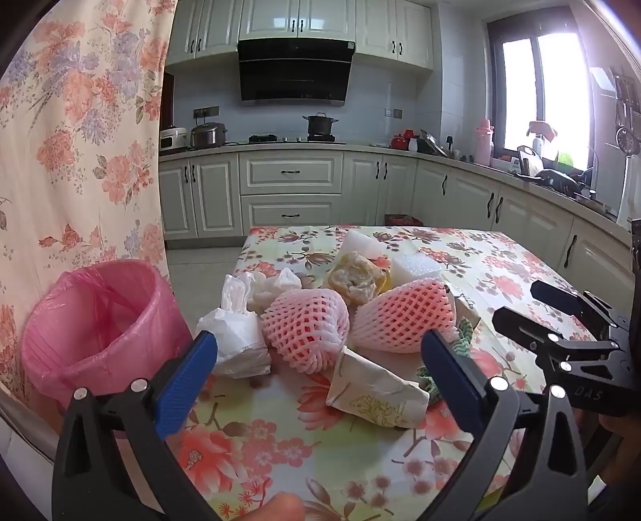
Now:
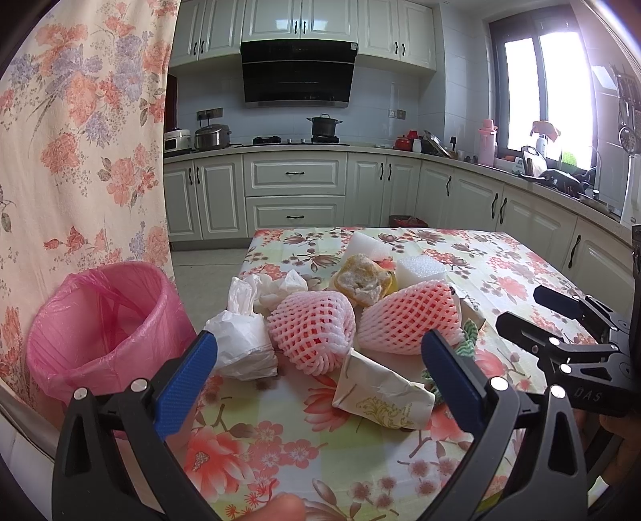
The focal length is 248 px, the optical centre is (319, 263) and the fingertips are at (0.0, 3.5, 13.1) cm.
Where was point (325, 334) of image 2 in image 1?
[318, 331]
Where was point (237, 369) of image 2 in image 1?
[230, 367]
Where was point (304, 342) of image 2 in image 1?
[297, 339]
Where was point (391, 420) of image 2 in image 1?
[385, 418]
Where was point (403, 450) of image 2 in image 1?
[397, 449]
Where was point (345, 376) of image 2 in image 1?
[339, 374]
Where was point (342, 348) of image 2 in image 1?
[336, 346]
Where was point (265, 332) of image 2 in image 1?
[258, 330]
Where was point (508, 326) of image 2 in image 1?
[505, 322]
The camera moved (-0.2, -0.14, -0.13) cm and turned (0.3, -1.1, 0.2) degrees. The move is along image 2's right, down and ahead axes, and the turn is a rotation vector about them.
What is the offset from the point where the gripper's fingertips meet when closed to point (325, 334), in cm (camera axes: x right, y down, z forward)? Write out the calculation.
Match in image 1: (318, 331)
Lens distortion: small
Corrected for the turn = (318, 331) rotated by (-0.3, 1.1, -0.2) degrees = (323, 332)
Parallax in x = 323 - 325 = -2 px, too small to triangulate
Estimated depth ≈ 21.1 cm
Right of the camera = (x - centre x) × depth / focal length = (325 - 319) × 21.1 / 248 = 0.5 cm
Down from the camera = (y - centre y) × depth / focal length = (334 - 263) × 21.1 / 248 = 6.0 cm
From the fingertips = (right, down, depth) - fingertips = (0.5, 6.0, 21.1) - (0.0, 3.5, 13.1) = (0.5, 2.5, 8.0) cm
Between the fingers? no
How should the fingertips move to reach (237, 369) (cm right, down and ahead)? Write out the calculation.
Match in image 1: (230, 367)
Lens distortion: too large to triangulate
Estimated depth ≈ 21.4 cm
Right of the camera ≈ -7.8 cm
Down from the camera ≈ 10.2 cm
From the fingertips = (right, down, depth) - fingertips = (-7.8, 10.2, 21.4) - (0.0, 3.5, 13.1) = (-7.8, 6.7, 8.3) cm
Between the fingers? no
